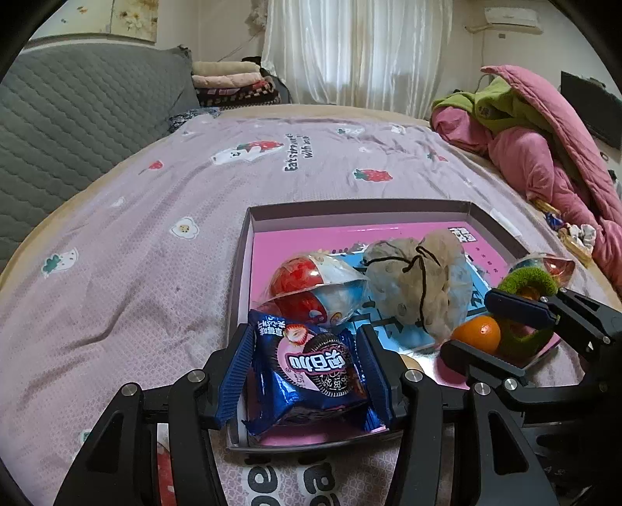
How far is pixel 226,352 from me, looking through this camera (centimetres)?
roughly 8.9 centimeters
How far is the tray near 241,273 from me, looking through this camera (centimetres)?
roughly 18.6 centimeters
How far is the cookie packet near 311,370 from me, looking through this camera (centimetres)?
roughly 9.9 centimeters
